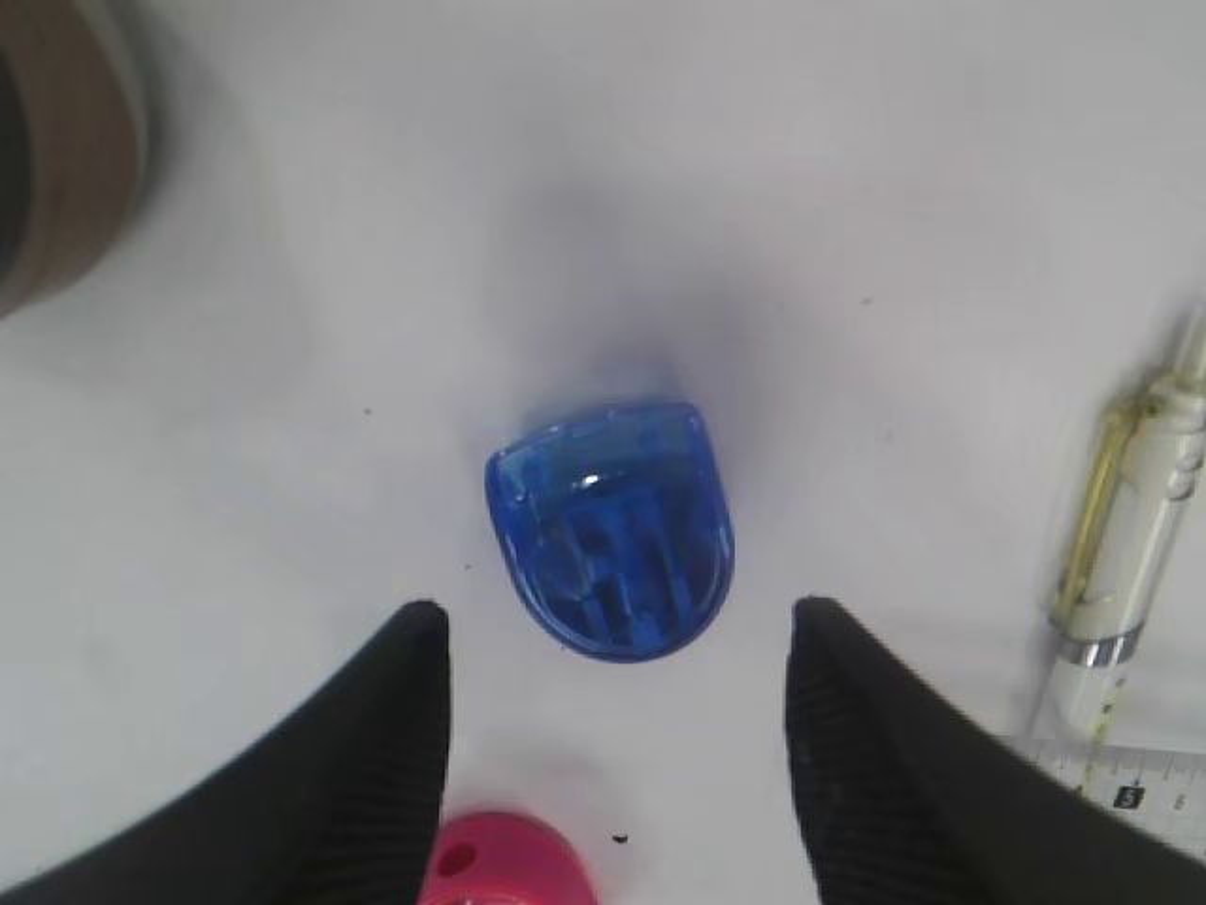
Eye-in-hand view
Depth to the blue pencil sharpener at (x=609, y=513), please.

Close to 6 in.

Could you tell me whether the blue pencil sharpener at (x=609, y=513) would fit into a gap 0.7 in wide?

No.

